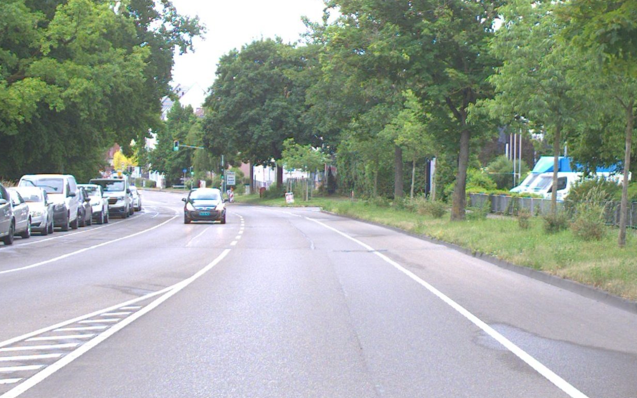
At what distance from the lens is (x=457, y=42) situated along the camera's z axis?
5505 cm

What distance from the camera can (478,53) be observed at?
5586 centimetres

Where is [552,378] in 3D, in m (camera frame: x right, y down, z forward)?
(1.87, 1.43, 14.10)

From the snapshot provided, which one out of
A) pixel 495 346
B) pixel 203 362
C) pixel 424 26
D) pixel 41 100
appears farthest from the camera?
pixel 41 100

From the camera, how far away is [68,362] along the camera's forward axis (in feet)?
49.7

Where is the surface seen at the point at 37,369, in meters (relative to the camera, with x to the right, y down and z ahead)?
(-2.31, 1.40, 14.56)

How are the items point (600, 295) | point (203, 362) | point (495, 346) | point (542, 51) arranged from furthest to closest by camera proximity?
point (542, 51)
point (600, 295)
point (495, 346)
point (203, 362)

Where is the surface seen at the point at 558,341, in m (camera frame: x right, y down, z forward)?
(2.38, 1.40, 17.46)

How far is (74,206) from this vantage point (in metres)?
58.4

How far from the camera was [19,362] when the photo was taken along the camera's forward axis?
15.1 meters

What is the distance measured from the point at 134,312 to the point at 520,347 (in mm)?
5535

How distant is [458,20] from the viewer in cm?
5397

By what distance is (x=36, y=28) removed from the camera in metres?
77.7

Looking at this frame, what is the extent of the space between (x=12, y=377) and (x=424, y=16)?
152ft

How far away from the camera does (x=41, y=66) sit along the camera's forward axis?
258 ft

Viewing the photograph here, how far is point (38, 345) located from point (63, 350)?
2.18ft

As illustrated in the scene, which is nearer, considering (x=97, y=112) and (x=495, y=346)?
(x=495, y=346)

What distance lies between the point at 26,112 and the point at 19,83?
2.57m

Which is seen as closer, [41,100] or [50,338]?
[50,338]

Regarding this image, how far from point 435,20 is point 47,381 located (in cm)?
4347

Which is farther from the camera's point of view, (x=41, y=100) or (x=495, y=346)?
(x=41, y=100)

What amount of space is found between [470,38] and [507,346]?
1508 inches

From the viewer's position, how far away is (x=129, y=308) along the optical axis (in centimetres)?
2147
